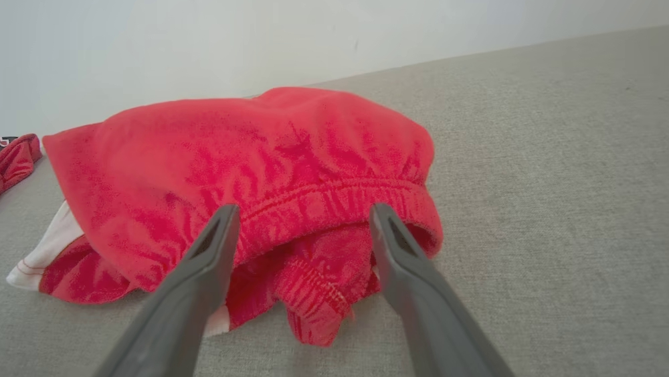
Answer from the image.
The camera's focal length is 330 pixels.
Between the spot at pixel x=385, y=173 and the spot at pixel x=617, y=36, the lens is nearest to the spot at pixel x=385, y=173.
The spot at pixel x=576, y=290 appears at a camera distance of 14.8 centimeters.
Measured from the camera, the spot at pixel x=110, y=23 is 57.7 centimeters away.
From the look of it, the spot at pixel x=571, y=366 is 12.8 centimeters from the camera.
From the viewpoint of this photo, the spot at pixel x=298, y=367 is 14.8 centimeters away.
